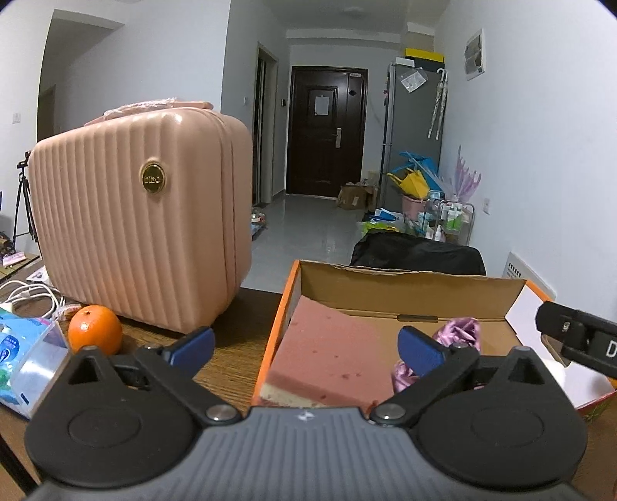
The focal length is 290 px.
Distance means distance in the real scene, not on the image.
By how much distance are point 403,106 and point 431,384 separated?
281.5cm

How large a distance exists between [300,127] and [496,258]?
3.723m

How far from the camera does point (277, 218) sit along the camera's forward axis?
10.975 ft

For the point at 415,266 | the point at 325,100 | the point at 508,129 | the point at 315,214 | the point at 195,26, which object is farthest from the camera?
the point at 325,100

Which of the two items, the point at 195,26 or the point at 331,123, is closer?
the point at 195,26

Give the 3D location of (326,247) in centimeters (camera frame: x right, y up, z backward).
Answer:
(17.3, 9.4, -261.4)

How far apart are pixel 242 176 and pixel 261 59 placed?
11.620 ft

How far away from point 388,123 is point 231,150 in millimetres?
2569

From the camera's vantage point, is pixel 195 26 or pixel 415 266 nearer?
pixel 415 266

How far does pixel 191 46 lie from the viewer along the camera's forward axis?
6.415 feet

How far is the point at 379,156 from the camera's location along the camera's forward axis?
4177 mm

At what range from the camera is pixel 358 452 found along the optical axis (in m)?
0.046

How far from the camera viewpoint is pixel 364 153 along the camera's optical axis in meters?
4.196

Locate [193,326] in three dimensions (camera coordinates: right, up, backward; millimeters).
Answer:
(-116, -71, -275)

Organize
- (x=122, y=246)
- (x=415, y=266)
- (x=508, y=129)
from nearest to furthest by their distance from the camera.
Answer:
1. (x=122, y=246)
2. (x=415, y=266)
3. (x=508, y=129)

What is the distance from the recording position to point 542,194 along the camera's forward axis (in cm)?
86.4

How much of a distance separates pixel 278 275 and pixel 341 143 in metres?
2.937

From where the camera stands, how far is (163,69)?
206.3cm

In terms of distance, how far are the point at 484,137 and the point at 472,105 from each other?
35.7cm

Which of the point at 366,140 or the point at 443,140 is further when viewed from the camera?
the point at 366,140

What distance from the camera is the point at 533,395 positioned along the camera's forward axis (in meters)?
0.052

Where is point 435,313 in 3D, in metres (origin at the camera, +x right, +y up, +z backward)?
(0.170, -0.074, -0.351)

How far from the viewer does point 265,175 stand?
3.623 metres
